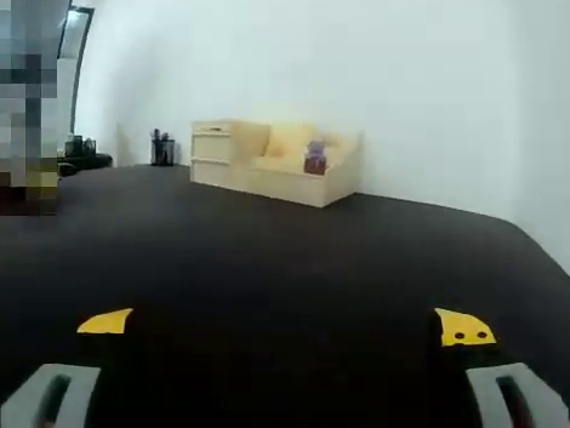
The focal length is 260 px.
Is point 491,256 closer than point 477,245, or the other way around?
point 491,256

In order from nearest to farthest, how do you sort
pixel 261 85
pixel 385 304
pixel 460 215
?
pixel 385 304 → pixel 460 215 → pixel 261 85

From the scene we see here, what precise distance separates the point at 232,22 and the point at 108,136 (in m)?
1.14

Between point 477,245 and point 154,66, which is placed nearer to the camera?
point 477,245

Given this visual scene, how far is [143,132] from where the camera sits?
1.04m

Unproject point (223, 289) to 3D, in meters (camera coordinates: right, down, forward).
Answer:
(-0.045, 0.056, 0.181)

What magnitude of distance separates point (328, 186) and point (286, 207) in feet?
0.27

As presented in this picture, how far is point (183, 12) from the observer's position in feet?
2.55

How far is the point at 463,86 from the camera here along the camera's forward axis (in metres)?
0.41

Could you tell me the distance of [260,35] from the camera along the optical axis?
0.63m

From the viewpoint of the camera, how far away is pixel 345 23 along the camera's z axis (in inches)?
19.86

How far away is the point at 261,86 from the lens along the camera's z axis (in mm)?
671

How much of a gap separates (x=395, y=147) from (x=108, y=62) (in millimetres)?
1836

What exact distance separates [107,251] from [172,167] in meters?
0.68

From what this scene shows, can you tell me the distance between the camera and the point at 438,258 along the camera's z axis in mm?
242

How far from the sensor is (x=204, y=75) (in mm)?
775

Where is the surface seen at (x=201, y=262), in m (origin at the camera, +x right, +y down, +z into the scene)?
(-0.074, 0.044, 0.218)

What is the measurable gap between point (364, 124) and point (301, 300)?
0.50 m

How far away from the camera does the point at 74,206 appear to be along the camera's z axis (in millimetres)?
328

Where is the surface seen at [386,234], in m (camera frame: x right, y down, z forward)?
(0.132, 0.028, 0.317)

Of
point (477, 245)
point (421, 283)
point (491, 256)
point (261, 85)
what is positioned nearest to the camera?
point (421, 283)

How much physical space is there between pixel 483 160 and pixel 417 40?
31.2 centimetres

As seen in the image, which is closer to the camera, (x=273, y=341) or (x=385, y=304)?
(x=273, y=341)
